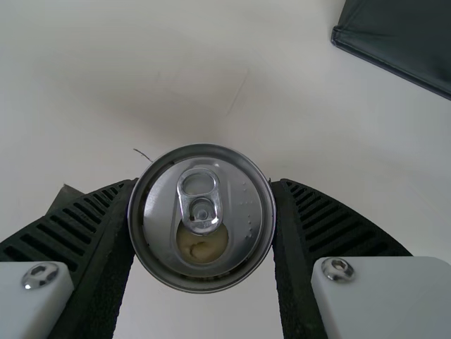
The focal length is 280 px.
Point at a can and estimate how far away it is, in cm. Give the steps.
Pixel: (202, 205)
Edges: (201, 144), (201, 292)
Size in the image = 292 - 144 = 148 px
Physical size ≈ 5.2 cm
Distance from the camera = focal length · physical size / size in the image = 280 · 5.2 / 148 = 9.8 cm
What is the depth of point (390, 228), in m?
0.255
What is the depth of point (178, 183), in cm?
9.6
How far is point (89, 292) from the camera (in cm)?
6.5
